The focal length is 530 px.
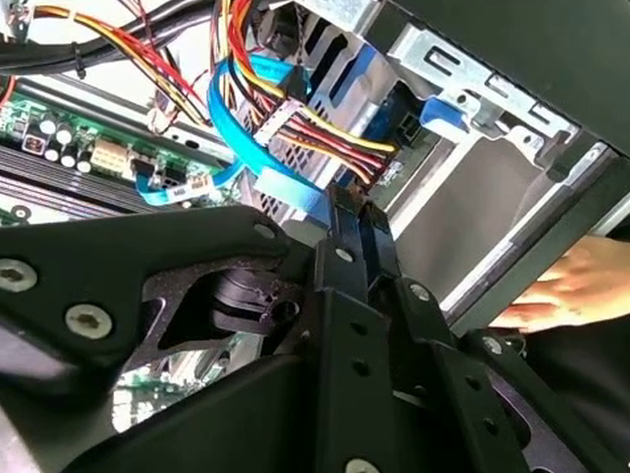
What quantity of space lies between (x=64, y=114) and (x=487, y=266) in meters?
0.248

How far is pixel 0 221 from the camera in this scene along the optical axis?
1.106ft

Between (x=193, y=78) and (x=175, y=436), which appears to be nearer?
(x=175, y=436)

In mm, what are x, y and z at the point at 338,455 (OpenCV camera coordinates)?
(3, 28, 65)

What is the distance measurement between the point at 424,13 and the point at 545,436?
11.2 centimetres

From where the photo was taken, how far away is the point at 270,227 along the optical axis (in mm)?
115

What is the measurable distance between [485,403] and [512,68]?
11.4cm

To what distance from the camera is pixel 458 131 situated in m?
0.186

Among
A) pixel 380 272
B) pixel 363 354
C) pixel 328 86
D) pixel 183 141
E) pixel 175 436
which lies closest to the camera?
pixel 175 436

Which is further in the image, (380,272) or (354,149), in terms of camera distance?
(354,149)

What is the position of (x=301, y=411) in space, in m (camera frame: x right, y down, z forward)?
(-0.002, 0.027, 0.079)

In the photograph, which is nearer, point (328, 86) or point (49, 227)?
point (49, 227)

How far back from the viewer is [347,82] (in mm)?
216

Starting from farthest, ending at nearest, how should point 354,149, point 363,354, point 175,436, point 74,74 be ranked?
point 74,74, point 354,149, point 363,354, point 175,436

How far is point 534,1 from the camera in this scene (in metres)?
0.151

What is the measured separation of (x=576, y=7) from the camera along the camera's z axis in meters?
0.155

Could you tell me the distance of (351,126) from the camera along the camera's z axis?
0.645 ft

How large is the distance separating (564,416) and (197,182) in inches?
9.10

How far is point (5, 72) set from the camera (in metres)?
0.222

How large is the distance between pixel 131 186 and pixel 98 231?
0.266 meters

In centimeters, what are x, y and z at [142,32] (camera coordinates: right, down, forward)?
(-8.0, -9.4, 24.4)

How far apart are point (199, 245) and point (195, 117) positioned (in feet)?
0.571

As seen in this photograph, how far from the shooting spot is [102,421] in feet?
0.227
